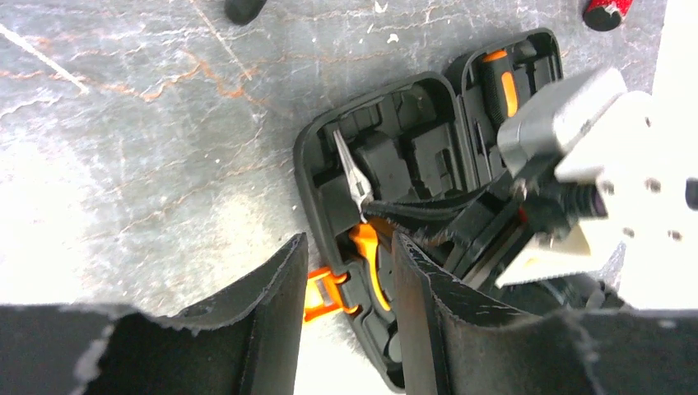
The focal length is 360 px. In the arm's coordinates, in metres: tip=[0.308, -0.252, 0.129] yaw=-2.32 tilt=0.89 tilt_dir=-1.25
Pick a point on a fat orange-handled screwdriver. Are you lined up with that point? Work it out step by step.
Fat orange-handled screwdriver: at (500, 92)
Where the gripper would land if lowered vertically: (263, 206)
Offset right in the image ≈ 0.204 m
Offset up in the image ≈ 0.092 m
Image right, in the arm's axes = (cos(yaw), sin(yaw)) = (cos(-2.32), sin(-2.32)) = (-0.681, -0.732)
Image up, in the arm's axes = (-sin(yaw), cos(yaw)) = (0.732, -0.681)
Move = offset right * image right + offset up * image up = 0.204 * (-0.681, -0.732) + 0.092 * (0.732, -0.681) = (-0.072, -0.212) m
New position = tip + move = (0.308, -0.252) + (-0.072, -0.212) = (0.236, -0.464) m
Length of the move = sqrt((-0.072)^2 + (-0.212)^2) = 0.224 m
Lined up (within 0.02 m)? 0.224 >= 0.02, so no
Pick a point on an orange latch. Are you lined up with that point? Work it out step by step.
Orange latch: at (316, 309)
Where the gripper would land if lowered vertically: (263, 206)
Offset right in the image ≈ 0.038 m
Offset up in the image ≈ -0.082 m
Image right, in the arm's axes = (cos(yaw), sin(yaw)) = (cos(-2.32), sin(-2.32)) = (-0.681, -0.732)
Image up, in the arm's axes = (-sin(yaw), cos(yaw)) = (0.732, -0.681)
Move = offset right * image right + offset up * image up = 0.038 * (-0.681, -0.732) + (-0.082) * (0.732, -0.681) = (-0.086, 0.028) m
New position = tip + move = (0.308, -0.252) + (-0.086, 0.028) = (0.222, -0.224) m
Length of the move = sqrt((-0.086)^2 + 0.028^2) = 0.090 m
Lined up (within 0.02 m)? 0.090 >= 0.02, so no
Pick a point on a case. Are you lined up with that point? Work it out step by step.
Case: at (415, 127)
Where the gripper would land if lowered vertically: (263, 206)
Offset right in the image ≈ 0.125 m
Offset up in the image ≈ 0.059 m
Image right, in the arm's axes = (cos(yaw), sin(yaw)) = (cos(-2.32), sin(-2.32)) = (-0.681, -0.732)
Image up, in the arm's axes = (-sin(yaw), cos(yaw)) = (0.732, -0.681)
Move = offset right * image right + offset up * image up = 0.125 * (-0.681, -0.732) + 0.059 * (0.732, -0.681) = (-0.042, -0.132) m
New position = tip + move = (0.308, -0.252) + (-0.042, -0.132) = (0.266, -0.384) m
Length of the move = sqrt((-0.042)^2 + (-0.132)^2) = 0.139 m
Lined up (within 0.02 m)? 0.139 >= 0.02, so no
